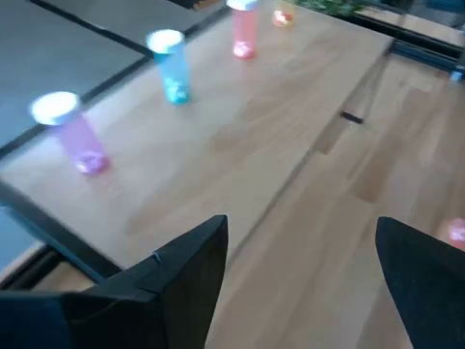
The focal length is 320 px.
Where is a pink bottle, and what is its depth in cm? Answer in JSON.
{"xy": [57, 107], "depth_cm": 20.1}
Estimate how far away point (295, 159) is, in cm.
26.4
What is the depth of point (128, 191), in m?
0.24
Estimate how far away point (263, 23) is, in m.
0.40
